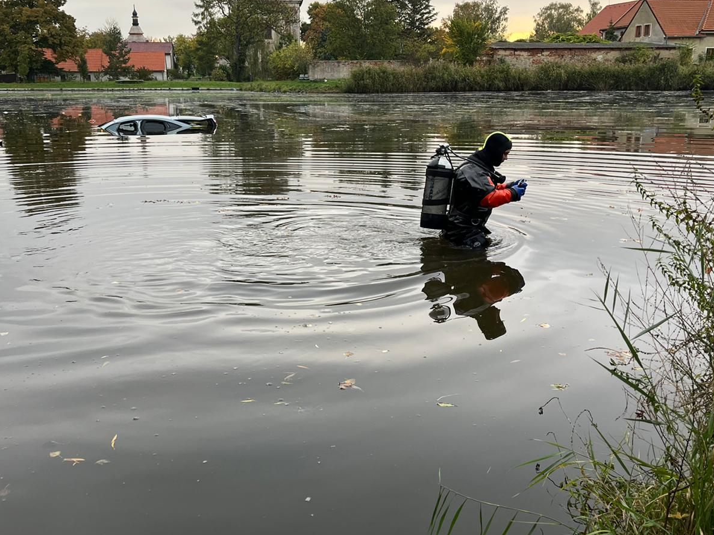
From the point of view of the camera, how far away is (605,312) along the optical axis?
614 cm

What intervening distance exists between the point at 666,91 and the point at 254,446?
165ft

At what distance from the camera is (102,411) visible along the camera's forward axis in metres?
4.41

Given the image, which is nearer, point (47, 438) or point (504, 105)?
point (47, 438)

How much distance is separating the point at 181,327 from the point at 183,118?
1911cm

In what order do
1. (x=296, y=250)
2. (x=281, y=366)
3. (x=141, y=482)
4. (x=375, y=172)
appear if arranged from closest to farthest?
1. (x=141, y=482)
2. (x=281, y=366)
3. (x=296, y=250)
4. (x=375, y=172)

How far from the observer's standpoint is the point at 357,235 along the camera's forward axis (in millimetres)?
8463

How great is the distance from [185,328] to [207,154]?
453 inches

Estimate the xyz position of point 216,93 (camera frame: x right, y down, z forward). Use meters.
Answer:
(-11.61, -14.33, 55.69)

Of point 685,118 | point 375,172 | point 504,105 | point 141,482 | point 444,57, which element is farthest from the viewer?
point 444,57

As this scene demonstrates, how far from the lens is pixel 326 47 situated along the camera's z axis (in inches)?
2802

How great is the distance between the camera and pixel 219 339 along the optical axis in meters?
5.49

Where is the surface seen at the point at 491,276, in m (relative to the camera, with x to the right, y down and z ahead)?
(1.39, 0.09, 7.17)

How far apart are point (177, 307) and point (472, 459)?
3226 mm

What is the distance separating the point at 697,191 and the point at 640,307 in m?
5.90

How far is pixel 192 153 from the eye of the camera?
16.9 m

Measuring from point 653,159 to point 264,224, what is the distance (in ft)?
32.0

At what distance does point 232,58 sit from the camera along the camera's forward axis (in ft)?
223

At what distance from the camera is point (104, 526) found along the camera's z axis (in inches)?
132

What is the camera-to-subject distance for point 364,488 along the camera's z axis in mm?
3665

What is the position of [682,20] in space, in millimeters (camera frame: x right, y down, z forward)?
(29128, -22168, 61581)

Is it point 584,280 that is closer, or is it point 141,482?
point 141,482

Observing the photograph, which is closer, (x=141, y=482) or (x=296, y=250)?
(x=141, y=482)
